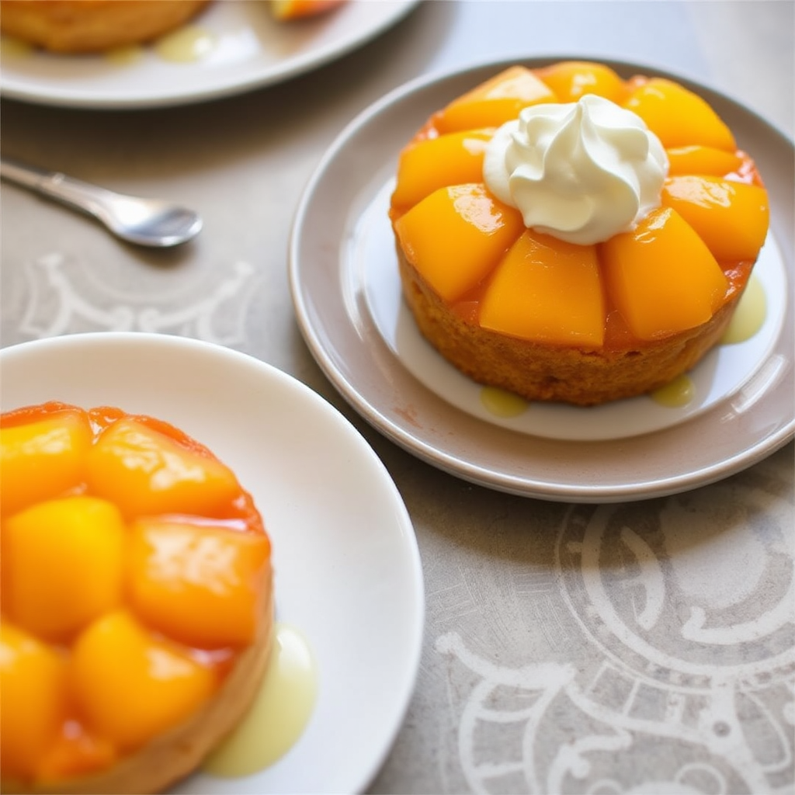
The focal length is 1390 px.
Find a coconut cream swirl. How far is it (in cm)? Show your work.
Position in the image: (577, 168)
Edges: (484, 161), (664, 176)
Size in the image = sqrt((664 - 484)^2 + (176 - 161)^2) = 181 px
True size: about 5.0 cm
Distance from the camera = focal length * true size / size in the image = 1390 * 5.0 / 181 = 38.4 cm
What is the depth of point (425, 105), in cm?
46.7
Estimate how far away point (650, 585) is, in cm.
38.0
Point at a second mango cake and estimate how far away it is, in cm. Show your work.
Position in the image: (577, 230)
Edges: (396, 236), (768, 223)
Size in the image = sqrt((768 - 396)^2 + (236 - 223)^2) = 372 px
True size: about 10.4 cm
Distance from the camera = focal length * true size / size in the image = 1390 * 10.4 / 372 = 38.9 cm
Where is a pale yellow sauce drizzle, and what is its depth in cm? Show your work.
Position in the image: (272, 709)
Edges: (233, 775), (307, 643)
Size in the image = sqrt((307 - 233)^2 + (775 - 643)^2) = 151 px
True size: about 3.7 cm
Distance from the camera = focal length * true size / size in the image = 1390 * 3.7 / 151 = 34.1 cm
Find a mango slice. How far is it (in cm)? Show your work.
Position in the image: (156, 473)
Edges: (88, 455), (235, 494)
Size in the image = sqrt((235 - 88)^2 + (494 - 455)^2) = 152 px
True size: about 3.6 cm
Distance from the camera = focal length * true size / size in the image = 1390 * 3.6 / 152 = 32.9 cm
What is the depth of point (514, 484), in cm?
37.8
